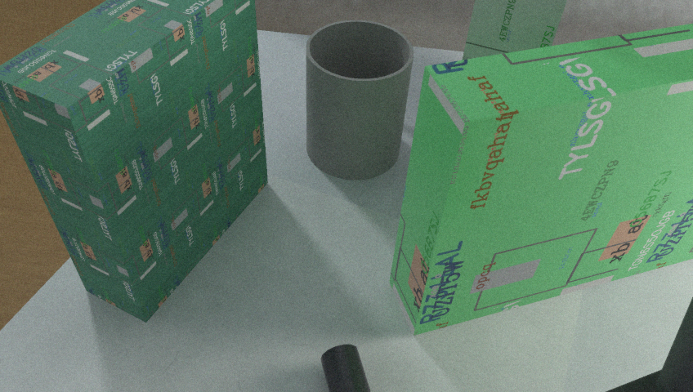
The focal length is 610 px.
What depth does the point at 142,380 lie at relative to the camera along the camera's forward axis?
417 mm

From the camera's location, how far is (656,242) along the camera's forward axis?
46.7 centimetres

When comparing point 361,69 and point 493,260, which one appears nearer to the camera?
point 493,260

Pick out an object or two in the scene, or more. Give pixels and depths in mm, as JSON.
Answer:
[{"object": "mug", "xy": [356, 107], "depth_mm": 498}]

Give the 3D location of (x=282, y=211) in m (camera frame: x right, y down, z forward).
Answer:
(-0.056, 0.013, 0.530)

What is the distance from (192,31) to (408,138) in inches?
11.21

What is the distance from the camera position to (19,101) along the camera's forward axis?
0.32 metres

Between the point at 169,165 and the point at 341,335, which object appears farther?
the point at 341,335

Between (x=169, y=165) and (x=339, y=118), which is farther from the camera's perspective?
(x=339, y=118)

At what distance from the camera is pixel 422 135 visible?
35.6 cm

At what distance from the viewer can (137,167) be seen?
1.214 feet

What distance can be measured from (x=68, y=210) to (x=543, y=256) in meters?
0.32

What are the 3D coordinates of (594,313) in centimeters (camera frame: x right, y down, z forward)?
(19.3, 9.1, 47.3)

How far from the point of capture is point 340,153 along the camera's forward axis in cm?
53.9

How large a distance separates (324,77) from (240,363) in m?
0.23

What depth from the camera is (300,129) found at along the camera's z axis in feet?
1.99

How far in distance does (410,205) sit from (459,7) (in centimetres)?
46.5

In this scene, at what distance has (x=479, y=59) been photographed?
0.34 metres
